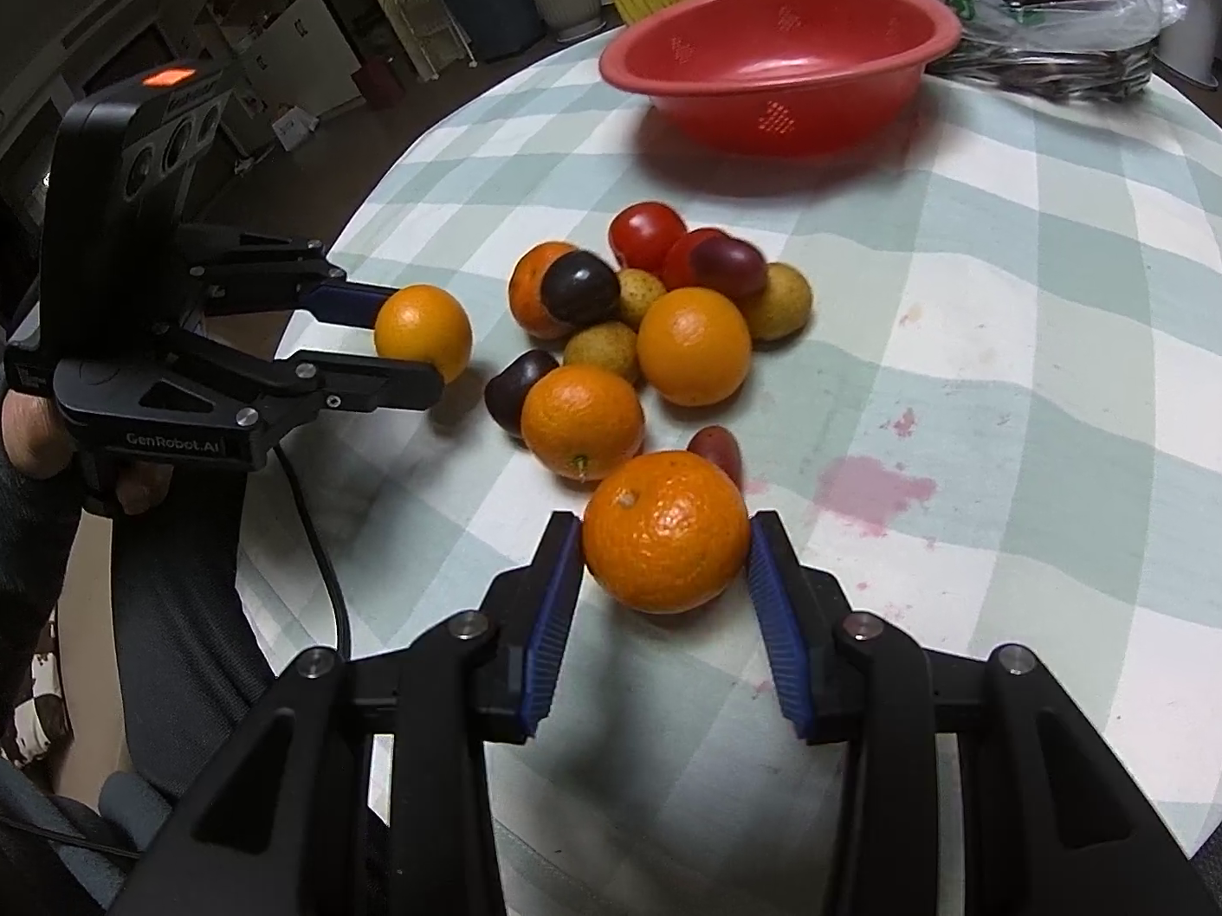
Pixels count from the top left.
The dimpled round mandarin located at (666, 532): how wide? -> The dimpled round mandarin located at (666, 532): about 3.6 centimetres.
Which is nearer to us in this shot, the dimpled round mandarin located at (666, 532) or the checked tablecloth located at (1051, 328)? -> It looks like the dimpled round mandarin is nearer.
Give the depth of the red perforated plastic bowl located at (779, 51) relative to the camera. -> I'd say 29.6 centimetres.
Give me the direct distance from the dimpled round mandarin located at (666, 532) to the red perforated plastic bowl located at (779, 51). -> Around 32.8 centimetres.
